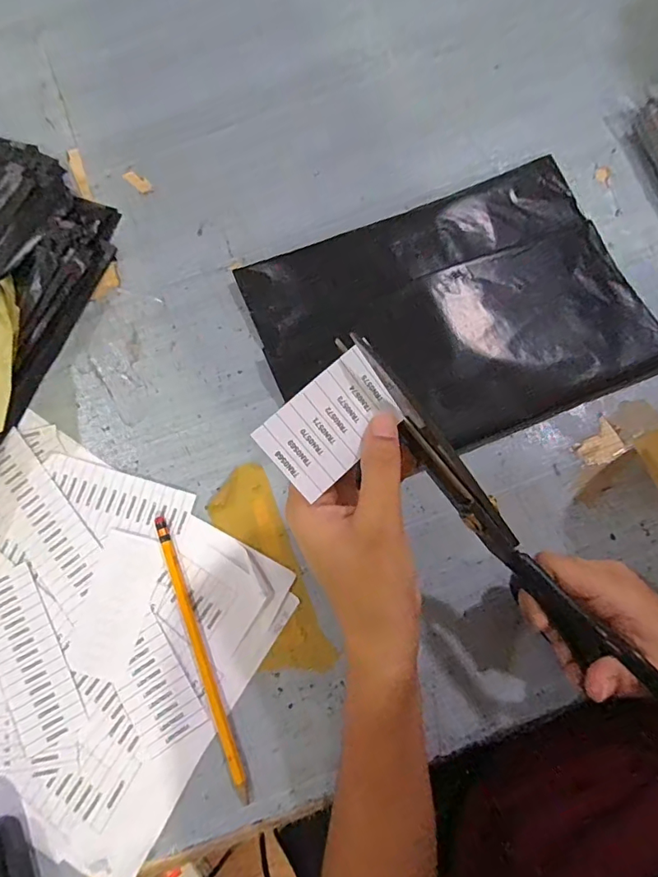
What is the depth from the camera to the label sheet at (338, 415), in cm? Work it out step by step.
Edges: (277, 469), (386, 374)
Physical size across the line of sight ≈ 6.9 cm
Size in the image = sqrt((386 - 277)^2 + (469 - 374)^2) = 145 px
Focal length ≈ 490 px
Distance = focal length * physical size / size in the image = 490 * 6.9 / 145 = 23.3 cm
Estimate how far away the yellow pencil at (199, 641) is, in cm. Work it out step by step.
Edges: (156, 517), (246, 801)
Physical size across the line of sight ≈ 19.9 cm
Size in the image = sqrt((246 - 156)^2 + (801 - 517)^2) = 298 px
Distance = focal length * physical size / size in the image = 490 * 19.9 / 298 = 32.7 cm
